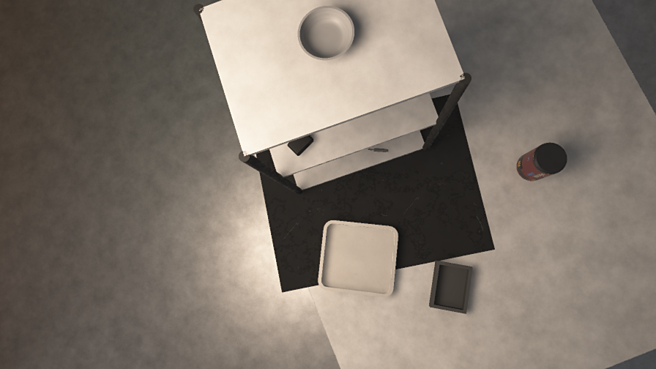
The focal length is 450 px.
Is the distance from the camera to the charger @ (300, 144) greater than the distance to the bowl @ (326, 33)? yes
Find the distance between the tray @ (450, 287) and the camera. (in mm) roughly 1025 mm
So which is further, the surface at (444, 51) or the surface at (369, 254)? the surface at (369, 254)
